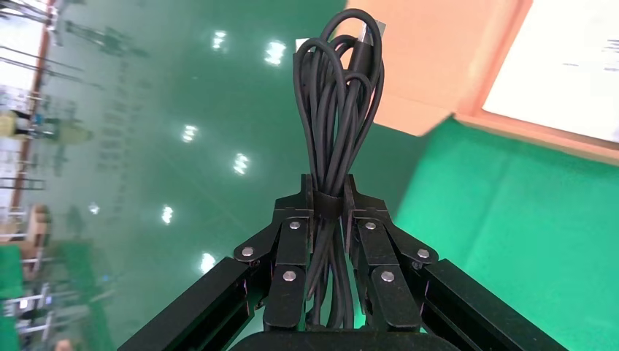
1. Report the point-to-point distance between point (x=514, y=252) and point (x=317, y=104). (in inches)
14.2 inches
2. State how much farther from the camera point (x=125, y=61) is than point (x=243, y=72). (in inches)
18.1 inches
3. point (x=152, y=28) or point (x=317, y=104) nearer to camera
Point (x=317, y=104)
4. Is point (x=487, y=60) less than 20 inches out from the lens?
Yes
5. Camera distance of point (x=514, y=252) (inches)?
15.1 inches
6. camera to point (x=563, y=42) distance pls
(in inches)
14.1 inches
